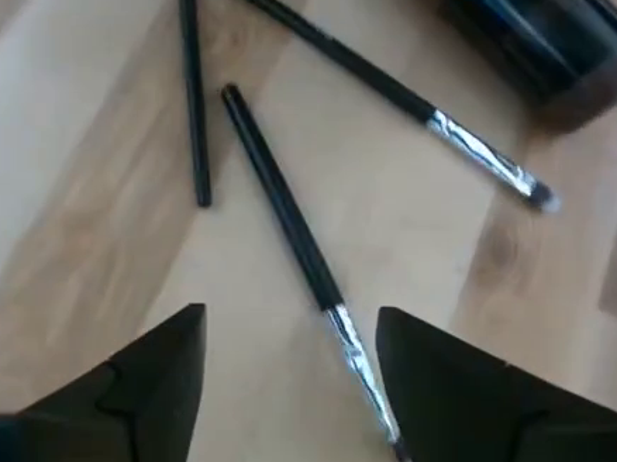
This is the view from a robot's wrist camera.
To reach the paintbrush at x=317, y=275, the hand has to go right.
